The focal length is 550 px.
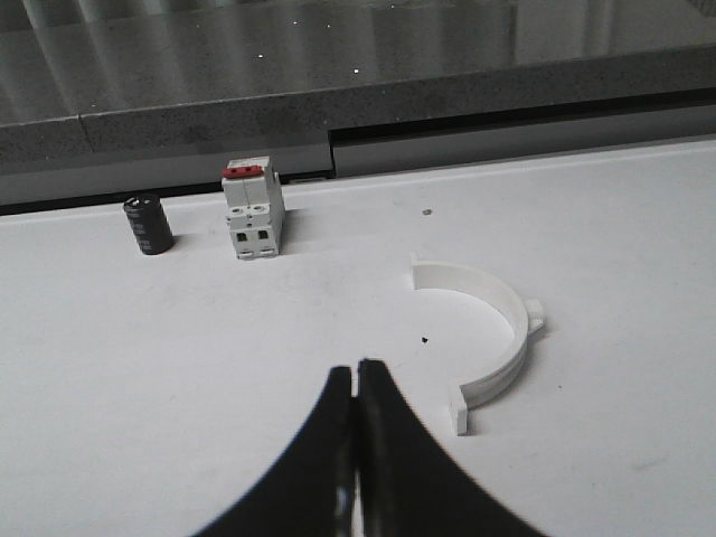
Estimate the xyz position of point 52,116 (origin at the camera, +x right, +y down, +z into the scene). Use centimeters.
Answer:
(-28.9, -13.2, 53.1)

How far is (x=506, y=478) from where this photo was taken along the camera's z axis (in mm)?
271

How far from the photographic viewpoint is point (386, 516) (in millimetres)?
66

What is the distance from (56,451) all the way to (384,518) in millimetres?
315

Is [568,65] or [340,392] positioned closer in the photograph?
[340,392]

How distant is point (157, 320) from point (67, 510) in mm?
149

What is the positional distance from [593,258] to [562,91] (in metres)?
0.183

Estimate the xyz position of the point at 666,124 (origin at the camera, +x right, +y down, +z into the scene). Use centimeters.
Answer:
(31.2, -13.1, 55.7)

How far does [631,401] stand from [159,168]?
1.548ft

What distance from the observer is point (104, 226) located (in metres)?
0.545

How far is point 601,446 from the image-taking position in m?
0.279

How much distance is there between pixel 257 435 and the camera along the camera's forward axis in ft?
1.015

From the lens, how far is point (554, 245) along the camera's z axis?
432 mm

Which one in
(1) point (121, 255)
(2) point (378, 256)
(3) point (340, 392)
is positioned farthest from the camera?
(1) point (121, 255)

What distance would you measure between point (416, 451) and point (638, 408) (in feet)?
0.869

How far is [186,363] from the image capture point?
1.203 ft

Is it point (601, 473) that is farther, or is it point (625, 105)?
point (625, 105)

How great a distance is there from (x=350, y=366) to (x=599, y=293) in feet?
0.584

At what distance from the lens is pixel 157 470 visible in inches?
11.74

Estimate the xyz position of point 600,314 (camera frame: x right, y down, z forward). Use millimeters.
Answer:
(160, 39, 360)

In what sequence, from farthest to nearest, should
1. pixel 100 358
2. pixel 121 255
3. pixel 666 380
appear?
pixel 121 255 → pixel 100 358 → pixel 666 380

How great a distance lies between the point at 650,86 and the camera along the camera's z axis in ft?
1.672

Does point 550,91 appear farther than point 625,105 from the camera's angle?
No
